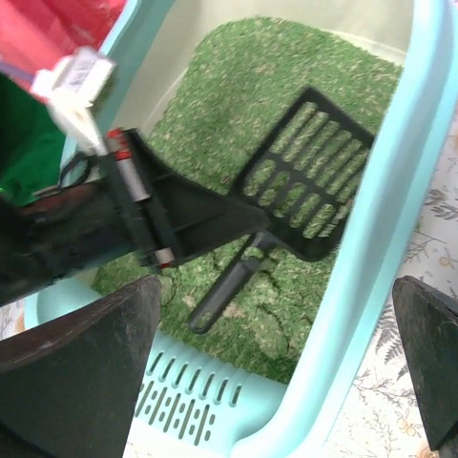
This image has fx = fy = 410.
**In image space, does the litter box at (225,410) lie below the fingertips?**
Yes.

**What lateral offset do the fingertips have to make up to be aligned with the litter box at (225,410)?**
Roughly 4.1 cm to the left for the litter box at (225,410).

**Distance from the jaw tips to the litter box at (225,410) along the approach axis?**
Roughly 1.9 cm.

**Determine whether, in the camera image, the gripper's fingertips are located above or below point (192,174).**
In the camera image, the gripper's fingertips are below point (192,174).

